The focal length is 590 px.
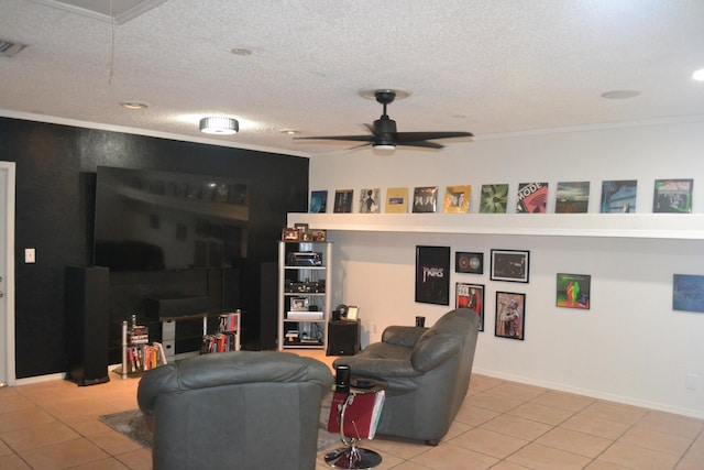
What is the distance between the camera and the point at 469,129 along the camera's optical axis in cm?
609

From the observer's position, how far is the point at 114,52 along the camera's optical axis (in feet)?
11.8

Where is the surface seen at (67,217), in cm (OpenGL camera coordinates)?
(-291, 18, -604)

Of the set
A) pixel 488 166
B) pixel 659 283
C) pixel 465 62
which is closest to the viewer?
pixel 465 62

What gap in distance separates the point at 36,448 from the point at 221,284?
332 cm

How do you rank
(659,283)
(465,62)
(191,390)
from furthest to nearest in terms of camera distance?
(659,283)
(465,62)
(191,390)

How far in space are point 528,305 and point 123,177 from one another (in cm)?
446

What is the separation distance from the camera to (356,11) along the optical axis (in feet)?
9.20

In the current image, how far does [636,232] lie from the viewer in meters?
5.22

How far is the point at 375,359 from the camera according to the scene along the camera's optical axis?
4520 mm

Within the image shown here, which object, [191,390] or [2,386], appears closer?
[191,390]

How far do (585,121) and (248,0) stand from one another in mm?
3907

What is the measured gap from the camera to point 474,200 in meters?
6.62

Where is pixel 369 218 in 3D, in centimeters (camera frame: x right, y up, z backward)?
(21, 20, -721)

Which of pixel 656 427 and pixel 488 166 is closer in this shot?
pixel 656 427

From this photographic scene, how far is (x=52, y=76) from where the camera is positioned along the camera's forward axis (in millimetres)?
4246

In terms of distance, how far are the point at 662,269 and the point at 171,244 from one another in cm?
503

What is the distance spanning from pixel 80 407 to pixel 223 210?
2.74 metres

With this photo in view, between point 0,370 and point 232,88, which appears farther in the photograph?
point 0,370

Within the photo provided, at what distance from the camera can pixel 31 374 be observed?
586 cm

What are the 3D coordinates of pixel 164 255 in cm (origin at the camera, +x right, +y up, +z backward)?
(-209, -23, -657)

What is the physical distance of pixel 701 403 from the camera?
5223 millimetres

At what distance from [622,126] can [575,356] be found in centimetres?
229
